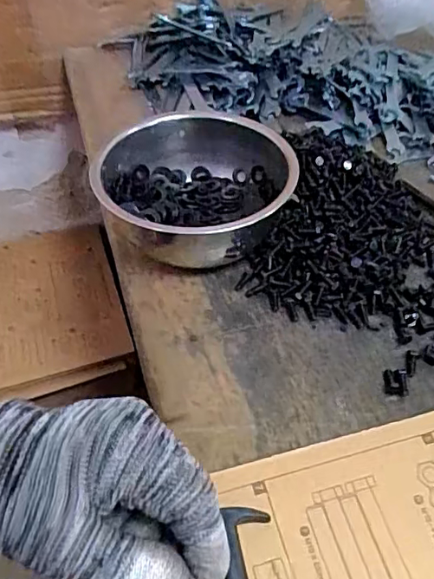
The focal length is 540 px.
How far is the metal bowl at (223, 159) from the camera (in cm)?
47.8
